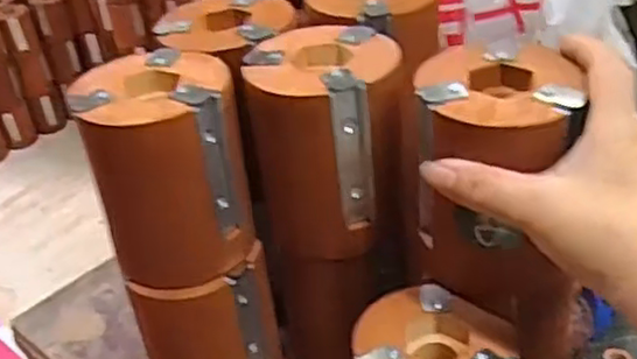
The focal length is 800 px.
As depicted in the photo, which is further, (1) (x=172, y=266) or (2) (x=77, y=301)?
(2) (x=77, y=301)

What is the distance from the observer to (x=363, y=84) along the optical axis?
0.382m

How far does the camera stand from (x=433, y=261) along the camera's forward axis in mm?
401

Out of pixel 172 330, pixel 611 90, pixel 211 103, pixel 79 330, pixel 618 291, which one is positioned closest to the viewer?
pixel 618 291

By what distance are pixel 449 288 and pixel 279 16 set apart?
18.1 centimetres

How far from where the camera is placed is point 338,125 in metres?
0.389

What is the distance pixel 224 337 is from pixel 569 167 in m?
0.212

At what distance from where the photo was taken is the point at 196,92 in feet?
1.277

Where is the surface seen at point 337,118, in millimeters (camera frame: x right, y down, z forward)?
(9, -29, 387)

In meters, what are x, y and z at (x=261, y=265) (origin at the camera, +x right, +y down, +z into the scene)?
(-0.032, 0.049, 0.454)

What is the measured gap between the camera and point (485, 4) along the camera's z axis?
0.457 meters

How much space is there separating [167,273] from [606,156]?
22.5cm

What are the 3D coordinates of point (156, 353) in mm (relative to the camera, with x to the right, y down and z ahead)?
(-91, 98, 449)

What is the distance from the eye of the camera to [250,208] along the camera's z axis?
1.431 ft

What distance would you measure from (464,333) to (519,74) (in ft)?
0.417

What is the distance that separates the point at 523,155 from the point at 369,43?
0.374ft

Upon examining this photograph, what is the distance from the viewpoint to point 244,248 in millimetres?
433

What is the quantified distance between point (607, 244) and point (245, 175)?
0.648ft

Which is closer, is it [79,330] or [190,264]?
[190,264]

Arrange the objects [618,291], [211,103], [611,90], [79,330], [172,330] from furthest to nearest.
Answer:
[79,330]
[172,330]
[211,103]
[611,90]
[618,291]

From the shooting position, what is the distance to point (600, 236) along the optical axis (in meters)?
0.307

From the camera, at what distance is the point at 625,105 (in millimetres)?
337
